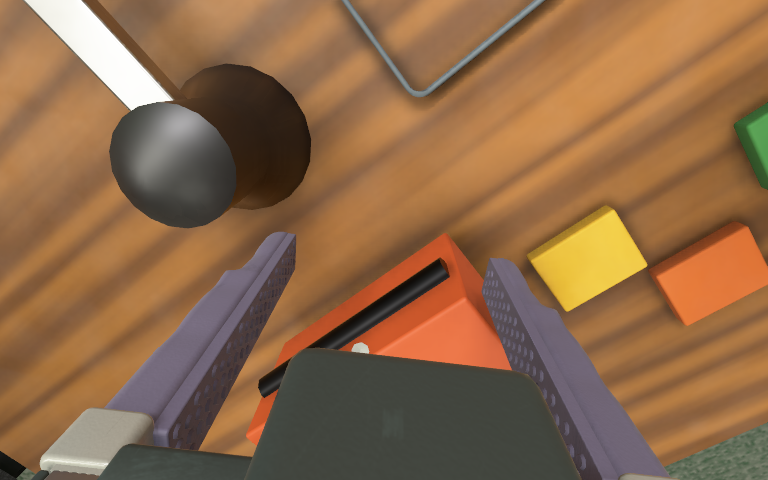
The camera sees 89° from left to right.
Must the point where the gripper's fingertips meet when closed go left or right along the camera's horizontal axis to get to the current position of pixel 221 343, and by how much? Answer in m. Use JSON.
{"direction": "left", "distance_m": 0.043}

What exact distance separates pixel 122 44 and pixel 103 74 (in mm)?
17

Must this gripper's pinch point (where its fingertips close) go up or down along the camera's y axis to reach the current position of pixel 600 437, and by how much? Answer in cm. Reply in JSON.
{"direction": "down", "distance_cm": 3.1}

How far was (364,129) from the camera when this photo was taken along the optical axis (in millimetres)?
243

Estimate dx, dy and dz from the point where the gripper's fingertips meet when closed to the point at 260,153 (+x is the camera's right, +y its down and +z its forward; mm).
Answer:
(-67, -55, 36)

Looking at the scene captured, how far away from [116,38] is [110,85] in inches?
0.84

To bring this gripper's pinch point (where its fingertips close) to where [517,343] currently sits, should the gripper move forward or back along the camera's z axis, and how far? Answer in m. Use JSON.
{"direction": "back", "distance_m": 0.045}

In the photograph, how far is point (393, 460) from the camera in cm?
3.6

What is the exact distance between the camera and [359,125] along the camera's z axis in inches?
9.53

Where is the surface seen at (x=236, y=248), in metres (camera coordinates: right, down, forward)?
(-0.103, 0.006, 0.277)

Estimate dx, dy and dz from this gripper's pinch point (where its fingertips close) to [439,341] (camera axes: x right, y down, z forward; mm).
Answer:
(22, 37, 12)

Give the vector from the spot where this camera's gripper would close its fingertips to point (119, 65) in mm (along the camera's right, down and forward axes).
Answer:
(-125, -91, 15)

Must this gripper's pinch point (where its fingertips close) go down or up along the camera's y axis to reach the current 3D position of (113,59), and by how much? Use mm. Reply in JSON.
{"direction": "up", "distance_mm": 93}

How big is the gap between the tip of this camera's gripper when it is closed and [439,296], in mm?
34

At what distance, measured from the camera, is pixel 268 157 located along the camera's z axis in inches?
8.61

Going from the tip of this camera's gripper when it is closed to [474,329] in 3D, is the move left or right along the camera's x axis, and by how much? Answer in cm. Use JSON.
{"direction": "right", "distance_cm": 3.8}

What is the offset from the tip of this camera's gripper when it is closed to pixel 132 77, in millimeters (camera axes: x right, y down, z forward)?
(-121, -86, 16)

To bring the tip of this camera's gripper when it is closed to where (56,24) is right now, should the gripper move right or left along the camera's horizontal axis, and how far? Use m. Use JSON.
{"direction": "left", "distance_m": 0.150}

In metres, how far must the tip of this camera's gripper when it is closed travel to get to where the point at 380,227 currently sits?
0.101

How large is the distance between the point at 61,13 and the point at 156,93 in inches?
1.92
